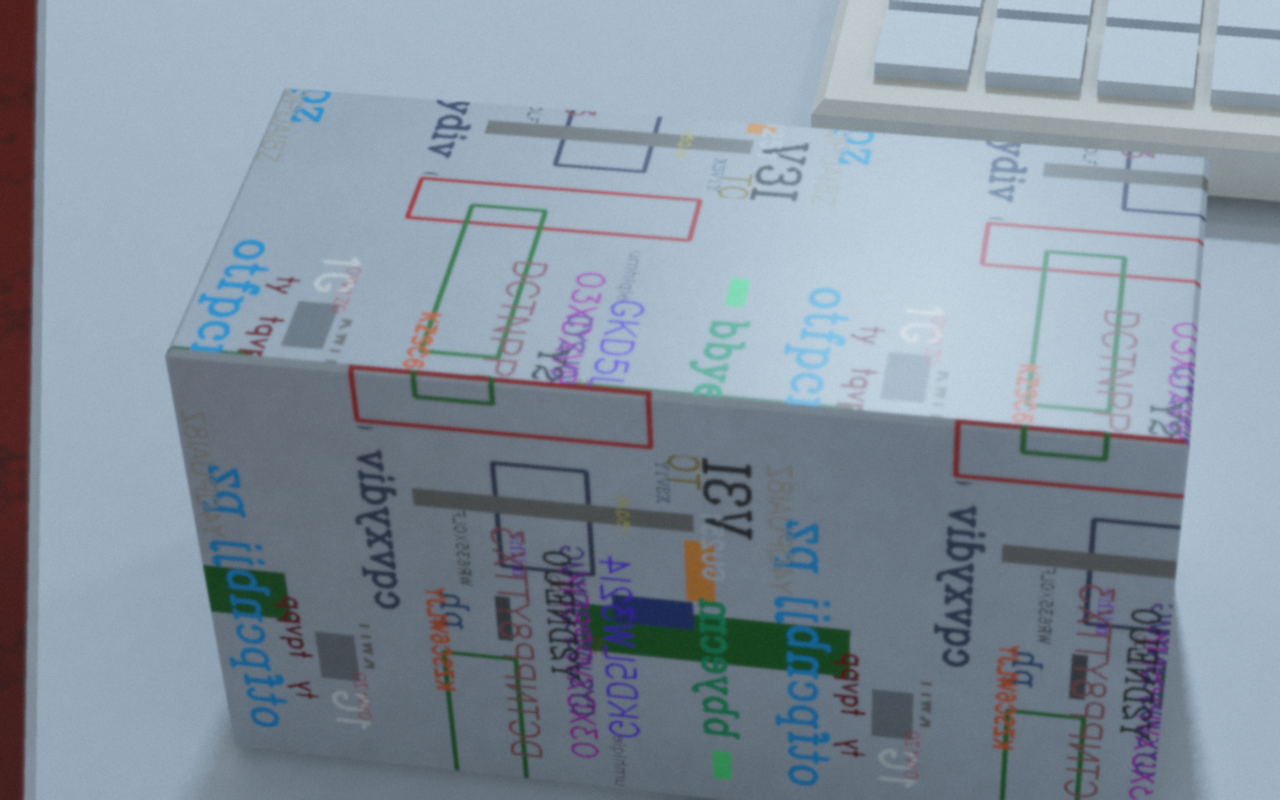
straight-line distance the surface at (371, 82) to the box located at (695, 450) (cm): 19
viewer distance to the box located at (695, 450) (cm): 39
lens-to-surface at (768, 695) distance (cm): 42
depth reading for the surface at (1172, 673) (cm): 45
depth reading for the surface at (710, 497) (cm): 40
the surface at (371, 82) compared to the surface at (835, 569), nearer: surface at (835, 569)
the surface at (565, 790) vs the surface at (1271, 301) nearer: surface at (565, 790)
